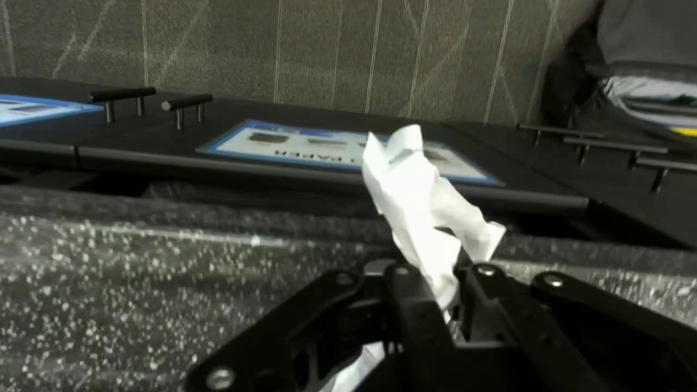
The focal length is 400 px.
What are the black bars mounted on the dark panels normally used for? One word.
Pulling

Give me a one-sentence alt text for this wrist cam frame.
A black gripper holds a crumpled white scrap in front of dark panels with handles and printed labels.

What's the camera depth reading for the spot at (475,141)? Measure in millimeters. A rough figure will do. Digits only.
628

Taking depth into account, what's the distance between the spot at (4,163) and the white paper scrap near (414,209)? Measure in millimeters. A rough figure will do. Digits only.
373

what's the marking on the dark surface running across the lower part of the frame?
Scattered pale speckles

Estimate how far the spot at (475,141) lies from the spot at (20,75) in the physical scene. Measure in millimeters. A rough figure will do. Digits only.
1040

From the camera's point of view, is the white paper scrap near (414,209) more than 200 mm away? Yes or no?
no

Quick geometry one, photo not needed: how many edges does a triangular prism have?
A triangular prism has nine edges.

